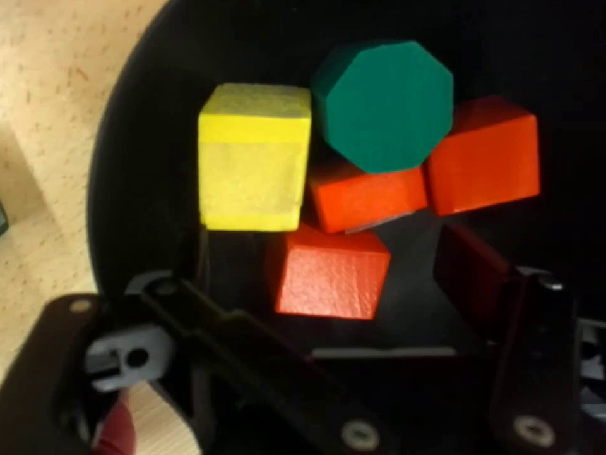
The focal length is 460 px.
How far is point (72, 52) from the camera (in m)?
0.163
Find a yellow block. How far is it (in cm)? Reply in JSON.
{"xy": [256, 115], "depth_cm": 13.5}
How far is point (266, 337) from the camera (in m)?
0.090
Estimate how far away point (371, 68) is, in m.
0.132
